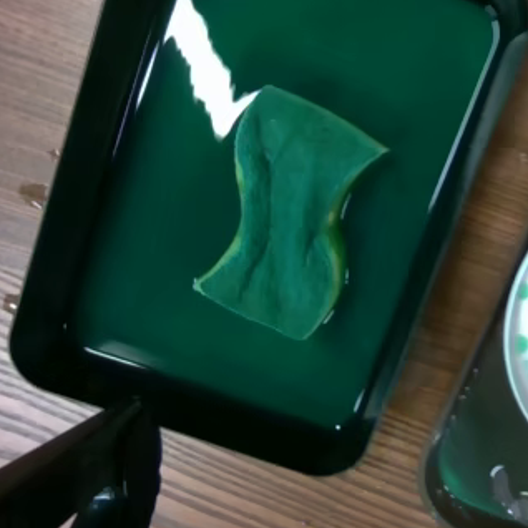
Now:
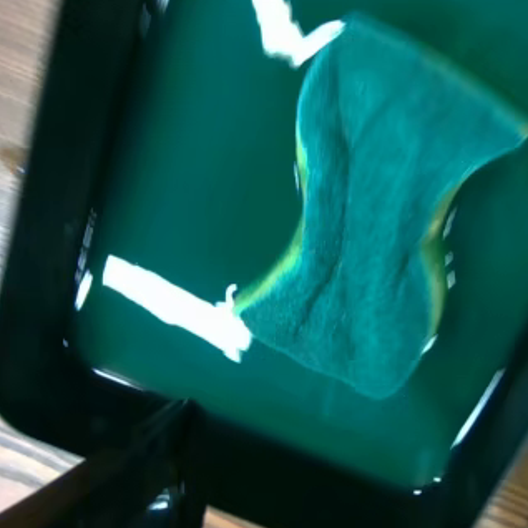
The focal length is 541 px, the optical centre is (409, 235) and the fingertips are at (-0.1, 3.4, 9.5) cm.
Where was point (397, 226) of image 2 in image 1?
[303, 214]
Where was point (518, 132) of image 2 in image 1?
[377, 147]
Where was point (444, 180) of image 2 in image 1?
[332, 183]
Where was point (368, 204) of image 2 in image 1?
[284, 201]
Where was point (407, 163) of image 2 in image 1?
[307, 173]
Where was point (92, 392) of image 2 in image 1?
[85, 365]
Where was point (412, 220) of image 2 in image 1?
[313, 209]
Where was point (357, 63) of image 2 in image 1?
[272, 111]
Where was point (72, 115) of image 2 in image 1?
[83, 156]
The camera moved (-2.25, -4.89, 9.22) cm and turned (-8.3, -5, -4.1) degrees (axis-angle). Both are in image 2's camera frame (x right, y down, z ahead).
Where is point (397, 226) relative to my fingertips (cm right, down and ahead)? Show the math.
Match in image 1: (303, 214)
Lens distortion: small
Without the rotation = (303, 214) rotated by (8.3, 5, 4.1) degrees = (355, 129)
Disparity in y = 129 - 226 = -97 px
Pixels from centre = 129 - 235 = -106 px
Depth = (focal length * move down - pixels from centre * move ahead) / disparity = (541 * (-4.89) - (-106) * 9.22) / (-97) = (-2645.49 - (-977.32)) / (-97) = -1668.17 / (-97) = 17.2 cm
Right of the camera = (x - centre x) * depth / focal length = (397 - 409) * 17.2 / 541 = -0.4 cm
Down from the camera = (y - centre y) * depth / focal length = (226 - 235) * 17.2 / 541 = -0.3 cm
Offset = (right, down, depth) - fingertips = (-0.4, -0.3, 17.2) - (-0.1, 3.4, 9.5) = (-0.3, -3.7, 7.7) cm
Between the fingers? no
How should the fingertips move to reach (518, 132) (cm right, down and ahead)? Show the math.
Match in image 1: (377, 147)
Lens distortion: small
Without the rotation = (377, 147) rotated by (8.3, 5, 4.1) degrees = (433, 64)
Disparity in x = 433 - 518 = -85 px
Pixels from centre = 433 - 409 = 24 px
Depth = (focal length * move right - pixels from centre * move ahead) / disparity = (541 * (-2.25) - 24 * 9.22) / (-85) = (-1217.25 - 221.28) / (-85) = -1438.53 / (-85) = 16.9 cm
Right of the camera = (x - centre x) * depth / focal length = (518 - 409) * 16.9 / 541 = 3.4 cm
Down from the camera = (y - centre y) * depth / focal length = (132 - 235) * 16.9 / 541 = -3.2 cm
Offset = (right, down, depth) - fingertips = (3.4, -3.2, 16.9) - (-0.1, 3.4, 9.5) = (3.5, -6.6, 7.4) cm
Between the fingers? no
